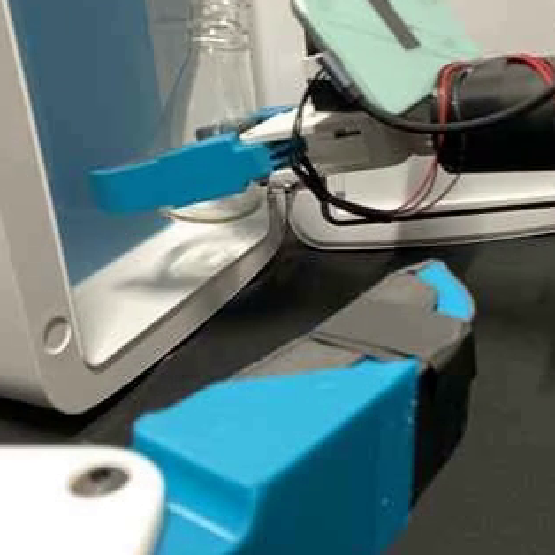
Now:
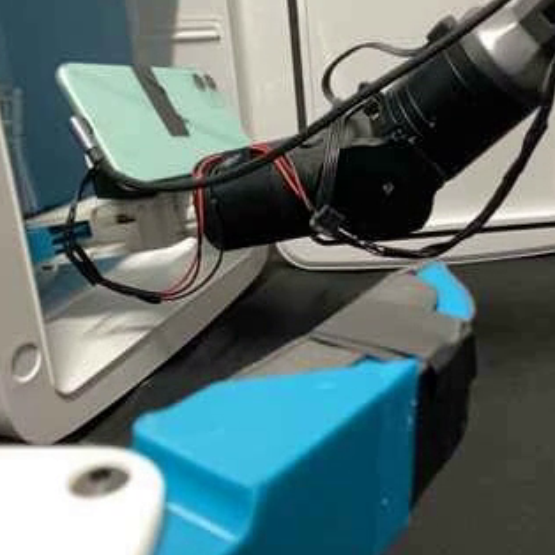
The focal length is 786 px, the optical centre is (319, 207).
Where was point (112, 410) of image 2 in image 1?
[139, 381]
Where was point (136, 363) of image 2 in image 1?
[163, 335]
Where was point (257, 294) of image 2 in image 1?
[276, 271]
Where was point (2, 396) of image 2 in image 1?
[35, 367]
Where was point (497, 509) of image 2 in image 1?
[505, 471]
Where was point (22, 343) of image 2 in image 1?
[53, 317]
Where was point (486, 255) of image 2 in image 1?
[496, 235]
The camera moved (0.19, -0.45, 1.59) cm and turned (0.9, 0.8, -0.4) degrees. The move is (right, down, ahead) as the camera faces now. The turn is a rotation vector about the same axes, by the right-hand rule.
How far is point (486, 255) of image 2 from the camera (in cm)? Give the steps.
Same point in image 1: (496, 235)
Lens distortion: small
With the camera's turn undone = (496, 235) rotated by (-0.9, -0.8, 0.4) degrees = (484, 248)
Disparity in y = 248 - 255 = -7 px, too small to triangulate
Estimated depth: about 59.7 cm
